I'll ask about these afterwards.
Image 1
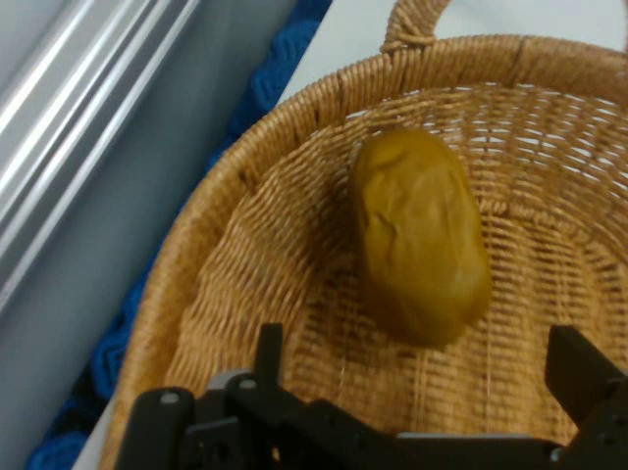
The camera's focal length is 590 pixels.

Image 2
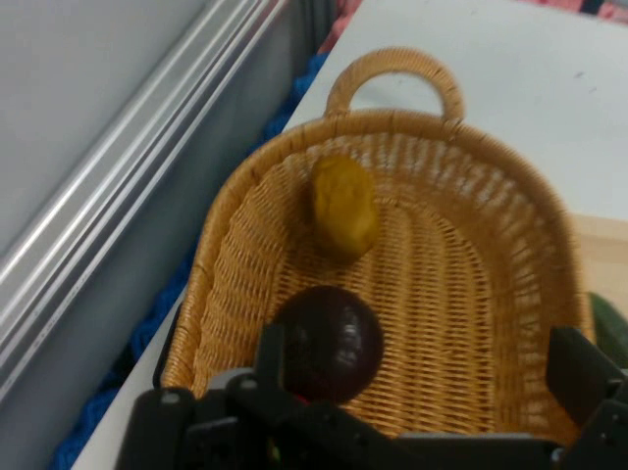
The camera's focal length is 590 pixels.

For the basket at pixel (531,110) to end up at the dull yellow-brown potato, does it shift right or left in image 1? Left.
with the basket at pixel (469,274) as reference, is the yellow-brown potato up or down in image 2 Up.
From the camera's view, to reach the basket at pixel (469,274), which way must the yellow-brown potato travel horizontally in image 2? Right.
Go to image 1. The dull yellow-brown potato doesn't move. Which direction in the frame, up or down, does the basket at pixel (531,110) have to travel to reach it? Down.
